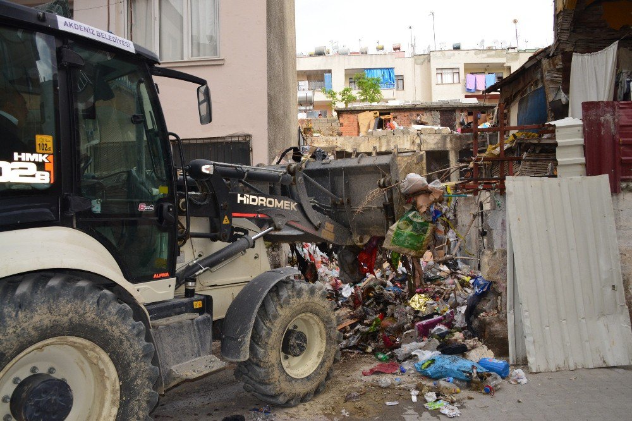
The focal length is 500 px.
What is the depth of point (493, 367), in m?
4.855
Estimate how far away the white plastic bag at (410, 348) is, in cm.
562.1
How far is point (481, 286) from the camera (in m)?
5.896
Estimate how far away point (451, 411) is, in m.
4.086
